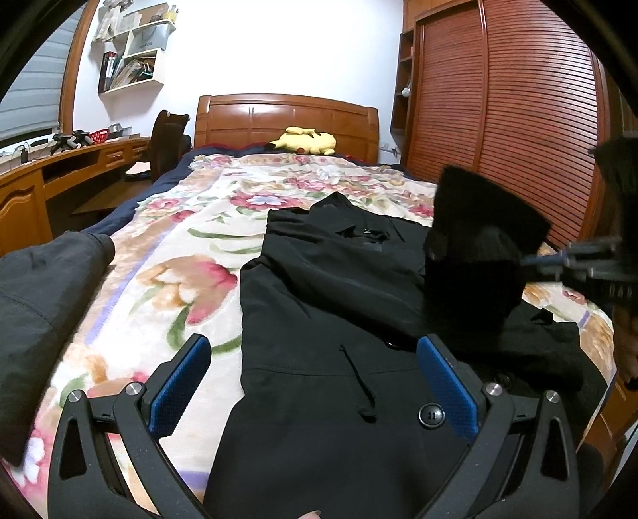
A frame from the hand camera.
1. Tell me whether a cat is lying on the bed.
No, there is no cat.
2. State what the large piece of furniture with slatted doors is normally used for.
It is normally used for storing clothes and other belongings.
3. How far back from the lens is the black coat located at 339,288? Reply in plain English.
It's roughly 10.9in from the lens.
4. Guess how far point 340,150 is from the lens. Reply in plain English.
67.2in or so.
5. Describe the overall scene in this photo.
A bedroom is seen from behind a two-fingered gripper with blue pads, with a black garment spread out on a floral-covered bed. A wooden desk stands along the left side and a large wooden wardrobe with slatted doors is on the right. A yellow plush toy lies near the headboard, and a small white shelf hangs on the wall.
6. Is it the case that point 353,220 lies farther from the camera than the wooden headboard located at 287,120?
nope
